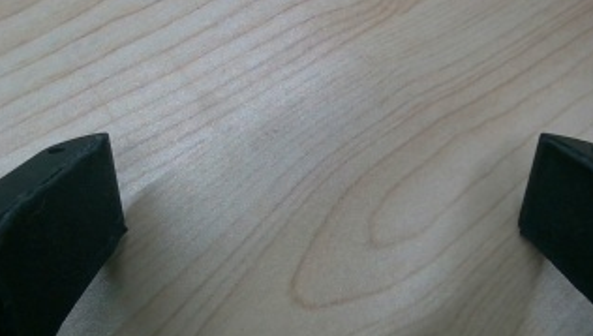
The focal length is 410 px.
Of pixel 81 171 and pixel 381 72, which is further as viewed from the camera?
pixel 381 72

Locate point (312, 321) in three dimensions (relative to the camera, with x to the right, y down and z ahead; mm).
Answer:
(4, 34, 90)

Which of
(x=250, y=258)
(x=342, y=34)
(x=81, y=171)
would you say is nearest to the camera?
(x=81, y=171)

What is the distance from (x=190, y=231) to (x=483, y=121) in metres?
0.08

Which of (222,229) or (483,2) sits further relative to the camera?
(483,2)

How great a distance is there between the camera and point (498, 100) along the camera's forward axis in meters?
0.11

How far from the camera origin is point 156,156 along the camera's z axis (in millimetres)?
103

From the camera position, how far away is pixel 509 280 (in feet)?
0.31

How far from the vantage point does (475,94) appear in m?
0.11

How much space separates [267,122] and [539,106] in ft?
0.24

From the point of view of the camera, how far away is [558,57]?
0.12m

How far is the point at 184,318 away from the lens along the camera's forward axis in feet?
0.29

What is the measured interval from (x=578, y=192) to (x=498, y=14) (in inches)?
2.80

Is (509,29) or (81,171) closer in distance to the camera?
(81,171)

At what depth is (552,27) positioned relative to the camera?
0.12m

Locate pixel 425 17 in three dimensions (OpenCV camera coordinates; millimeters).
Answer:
(38, -45, 120)

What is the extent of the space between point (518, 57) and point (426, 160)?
0.04 m

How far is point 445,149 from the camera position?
0.10m

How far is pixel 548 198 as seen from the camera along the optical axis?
79 mm

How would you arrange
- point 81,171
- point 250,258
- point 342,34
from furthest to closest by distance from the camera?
point 342,34
point 250,258
point 81,171

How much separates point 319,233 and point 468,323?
0.04 metres

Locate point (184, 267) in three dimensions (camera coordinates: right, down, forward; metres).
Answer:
(-0.026, 0.023, 0.094)

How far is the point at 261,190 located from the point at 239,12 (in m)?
0.06
